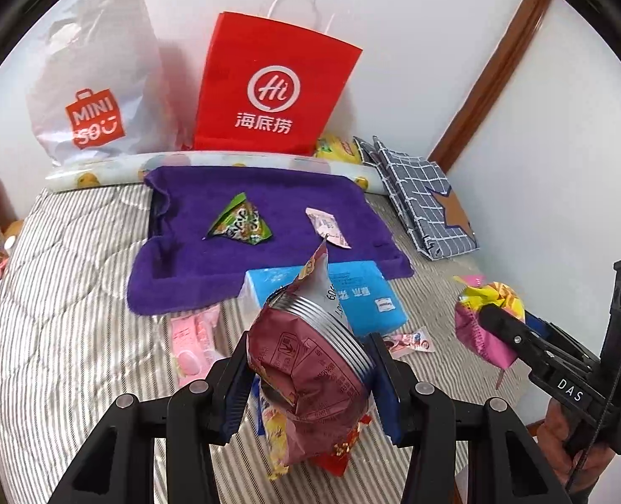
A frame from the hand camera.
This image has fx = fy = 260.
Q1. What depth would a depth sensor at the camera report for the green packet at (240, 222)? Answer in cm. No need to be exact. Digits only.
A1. 29

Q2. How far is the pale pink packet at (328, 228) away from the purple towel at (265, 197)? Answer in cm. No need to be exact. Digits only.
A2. 11

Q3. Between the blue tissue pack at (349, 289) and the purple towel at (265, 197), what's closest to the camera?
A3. blue tissue pack

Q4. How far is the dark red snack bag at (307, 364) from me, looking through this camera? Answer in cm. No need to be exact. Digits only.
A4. 8

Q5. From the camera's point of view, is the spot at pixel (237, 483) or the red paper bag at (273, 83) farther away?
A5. red paper bag at (273, 83)

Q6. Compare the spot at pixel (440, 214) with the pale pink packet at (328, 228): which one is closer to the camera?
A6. pale pink packet at (328, 228)

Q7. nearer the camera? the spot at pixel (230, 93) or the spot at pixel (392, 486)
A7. spot at pixel (392, 486)

